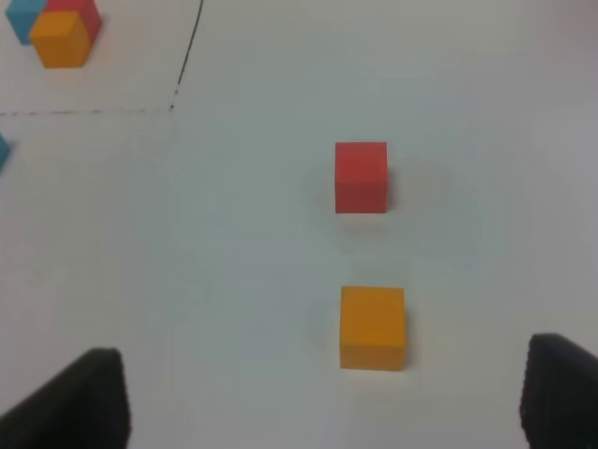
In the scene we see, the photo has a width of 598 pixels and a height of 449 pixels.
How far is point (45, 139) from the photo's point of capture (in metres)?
0.523

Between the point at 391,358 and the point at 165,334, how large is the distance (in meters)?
0.155

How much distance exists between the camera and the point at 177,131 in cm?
51.9

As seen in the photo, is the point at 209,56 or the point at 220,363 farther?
the point at 209,56

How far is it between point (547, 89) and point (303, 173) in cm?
24.2

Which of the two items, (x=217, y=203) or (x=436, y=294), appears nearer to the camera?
(x=436, y=294)

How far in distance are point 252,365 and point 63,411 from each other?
288mm

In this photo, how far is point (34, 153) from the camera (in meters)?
0.512

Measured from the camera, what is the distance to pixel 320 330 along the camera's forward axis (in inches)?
15.18

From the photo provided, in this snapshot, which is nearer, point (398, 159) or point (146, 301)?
point (146, 301)

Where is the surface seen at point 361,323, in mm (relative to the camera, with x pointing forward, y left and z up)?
(348, -40, -59)

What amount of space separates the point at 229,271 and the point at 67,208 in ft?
0.510

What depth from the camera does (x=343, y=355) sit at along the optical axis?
1.164 ft

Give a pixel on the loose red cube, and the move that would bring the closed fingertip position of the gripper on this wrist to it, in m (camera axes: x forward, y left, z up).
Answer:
(361, 176), offset (0.297, -0.043, 0.069)

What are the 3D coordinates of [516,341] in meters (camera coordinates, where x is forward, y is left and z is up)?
(0.372, -0.143, -0.074)

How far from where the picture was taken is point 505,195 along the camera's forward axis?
0.448 metres

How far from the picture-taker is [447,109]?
1.684 feet

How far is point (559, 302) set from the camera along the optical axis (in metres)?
0.387
